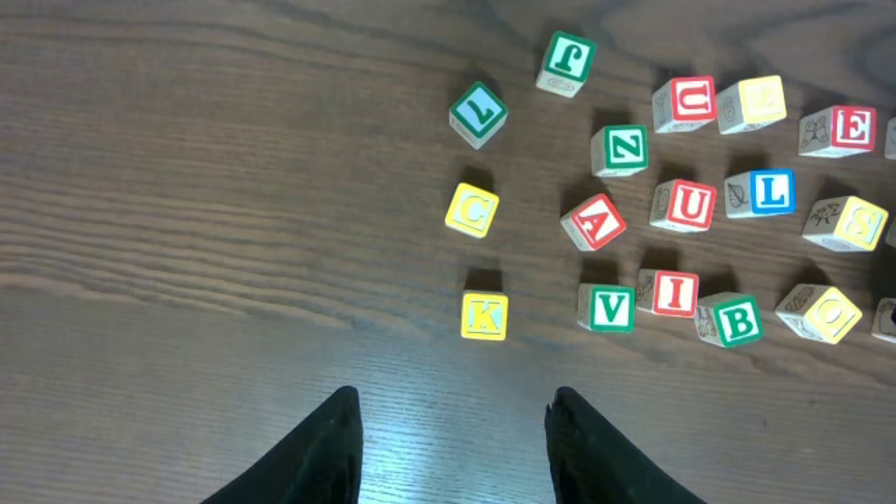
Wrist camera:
object width the yellow-lettered cube near [473, 202]: 0.028 metres.
